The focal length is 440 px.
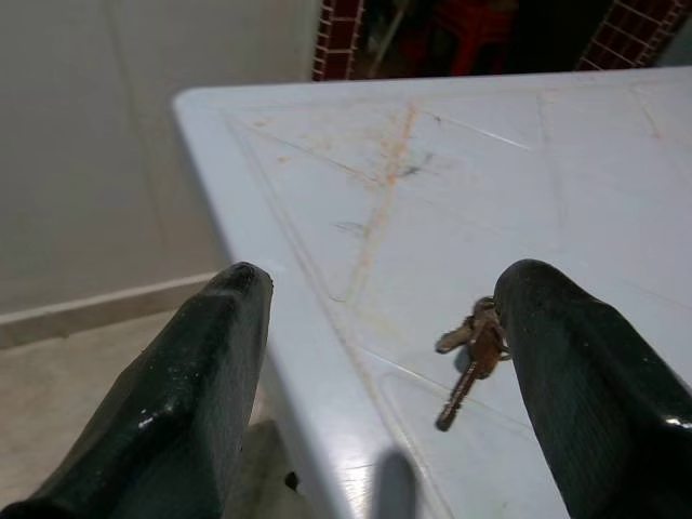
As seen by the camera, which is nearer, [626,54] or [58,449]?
[58,449]

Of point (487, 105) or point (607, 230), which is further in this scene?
point (487, 105)

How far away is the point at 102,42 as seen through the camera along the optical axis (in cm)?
58.7

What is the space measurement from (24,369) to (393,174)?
0.923 metres

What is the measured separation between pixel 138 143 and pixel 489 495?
0.730m

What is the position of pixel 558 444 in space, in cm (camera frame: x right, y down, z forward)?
(3.8, 3.4, 7.5)

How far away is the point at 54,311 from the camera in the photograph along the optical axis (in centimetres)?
85.7

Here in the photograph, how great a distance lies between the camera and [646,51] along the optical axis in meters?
1.050

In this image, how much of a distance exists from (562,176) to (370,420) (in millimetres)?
233

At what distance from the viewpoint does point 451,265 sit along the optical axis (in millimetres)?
217

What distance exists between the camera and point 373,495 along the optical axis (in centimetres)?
13.4

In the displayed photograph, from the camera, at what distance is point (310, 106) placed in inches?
11.78

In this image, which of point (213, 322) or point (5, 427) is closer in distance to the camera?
point (213, 322)

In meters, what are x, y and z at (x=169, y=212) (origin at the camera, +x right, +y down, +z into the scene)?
(-0.330, -0.075, 0.818)

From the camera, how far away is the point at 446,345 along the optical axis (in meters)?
0.180

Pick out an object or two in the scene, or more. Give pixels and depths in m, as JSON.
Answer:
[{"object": "white table", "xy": [606, 216], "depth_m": 0.276}]

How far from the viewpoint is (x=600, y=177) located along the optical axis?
31.0 centimetres

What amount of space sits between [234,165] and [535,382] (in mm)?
199
